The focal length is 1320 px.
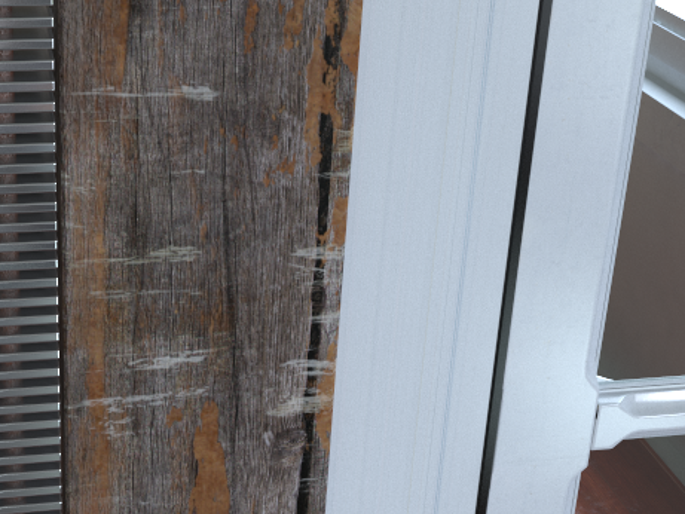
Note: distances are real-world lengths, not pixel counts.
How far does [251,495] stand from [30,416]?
142 mm

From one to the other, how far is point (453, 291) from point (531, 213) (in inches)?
2.4

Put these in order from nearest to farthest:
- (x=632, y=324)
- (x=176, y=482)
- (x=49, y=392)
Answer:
(x=49, y=392), (x=176, y=482), (x=632, y=324)

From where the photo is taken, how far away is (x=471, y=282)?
752mm

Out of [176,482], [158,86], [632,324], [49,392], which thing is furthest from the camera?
[632,324]

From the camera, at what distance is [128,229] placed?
673 mm

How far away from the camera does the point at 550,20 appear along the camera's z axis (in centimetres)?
69

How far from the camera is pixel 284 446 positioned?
76 cm

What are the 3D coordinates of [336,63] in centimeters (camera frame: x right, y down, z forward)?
(0, -10, 66)

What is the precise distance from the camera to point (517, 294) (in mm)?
763

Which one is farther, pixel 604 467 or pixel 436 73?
pixel 604 467

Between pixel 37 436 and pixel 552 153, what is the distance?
32cm

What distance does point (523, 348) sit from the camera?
0.78 metres

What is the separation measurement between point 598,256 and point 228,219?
8.6 inches

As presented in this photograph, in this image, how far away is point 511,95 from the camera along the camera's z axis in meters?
0.71

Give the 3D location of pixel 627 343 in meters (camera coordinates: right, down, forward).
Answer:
(0.17, 0.05, 0.82)

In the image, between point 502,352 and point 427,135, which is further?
point 502,352

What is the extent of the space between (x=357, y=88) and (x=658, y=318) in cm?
26

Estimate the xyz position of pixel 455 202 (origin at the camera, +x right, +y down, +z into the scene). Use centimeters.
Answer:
(6, -3, 73)

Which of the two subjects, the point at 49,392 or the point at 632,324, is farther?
the point at 632,324

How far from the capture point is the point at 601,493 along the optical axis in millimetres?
864

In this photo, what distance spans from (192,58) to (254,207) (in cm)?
9

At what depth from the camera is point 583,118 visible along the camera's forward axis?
725mm
